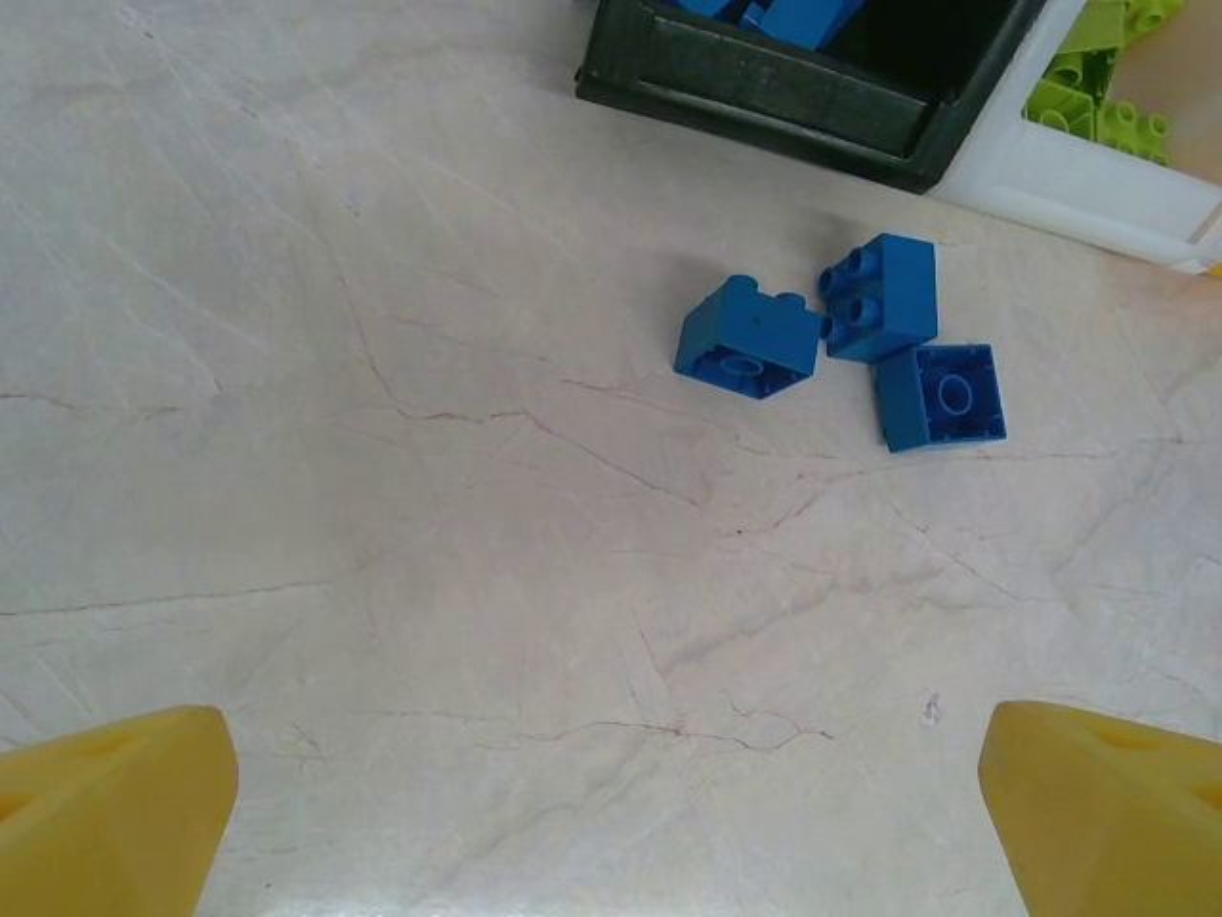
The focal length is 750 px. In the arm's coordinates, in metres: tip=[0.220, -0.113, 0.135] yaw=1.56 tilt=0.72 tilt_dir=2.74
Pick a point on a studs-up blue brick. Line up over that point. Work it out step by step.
Studs-up blue brick: pixel (749, 342)
Where the gripper would land: (463, 674)
Error right in the image ≈ 0.071 m
Error up in the image ≈ 0.090 m
Image right, in the arm's axes = (cos(yaw), sin(yaw)) = (cos(1.56), sin(1.56)) = (0.011, 1.000)
Image up, in the arm's axes = (-sin(yaw), cos(yaw)) = (-1.000, 0.011)
Move = error right × image right + error up × image up = 0.071 × (0.011, 1.000) + 0.090 × (-1.000, 0.011) = (-0.089, 0.072) m
Target = tip + move = (0.220, -0.113) + (-0.089, 0.072) = (0.131, -0.041) m
Distance to move = √((-0.089)² + 0.072²) = 0.114 m
Lined up already (within 0.02 m)? 0.114 ≥ 0.02, so no
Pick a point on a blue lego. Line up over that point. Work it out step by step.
Blue lego: pixel (940, 396)
Where the gripper would land: (463, 674)
Error right in the image ≈ 0.142 m
Error up in the image ≈ 0.083 m
Image right, in the arm's axes = (cos(yaw), sin(yaw)) = (cos(1.56), sin(1.56)) = (0.011, 1.000)
Image up, in the arm's axes = (-sin(yaw), cos(yaw)) = (-1.000, 0.011)
Move = error right × image right + error up × image up = 0.142 × (0.011, 1.000) + 0.083 × (-1.000, 0.011) = (-0.081, 0.143) m
Target = tip + move = (0.220, -0.113) + (-0.081, 0.143) = (0.139, 0.030) m
Distance to move = √((-0.081)² + 0.143²) = 0.164 m
Lined up already (within 0.02 m)? 0.164 ≥ 0.02, so no
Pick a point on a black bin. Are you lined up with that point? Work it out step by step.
Black bin: pixel (881, 106)
Where the gripper would land: (463, 674)
Error right in the image ≈ 0.111 m
Error up in the image ≈ 0.164 m
Image right, in the arm's axes = (cos(yaw), sin(yaw)) = (cos(1.56), sin(1.56)) = (0.011, 1.000)
Image up, in the arm's axes = (-sin(yaw), cos(yaw)) = (-1.000, 0.011)
Move = error right × image right + error up × image up = 0.111 × (0.011, 1.000) + 0.164 × (-1.000, 0.011) = (-0.163, 0.113) m
Target = tip + move = (0.220, -0.113) + (-0.163, 0.113) = (0.057, 0.000) m
Distance to move = √((-0.163)² + 0.113²) = 0.198 m
Lined up (within 0.02 m)? 0.198 ≥ 0.02, so no
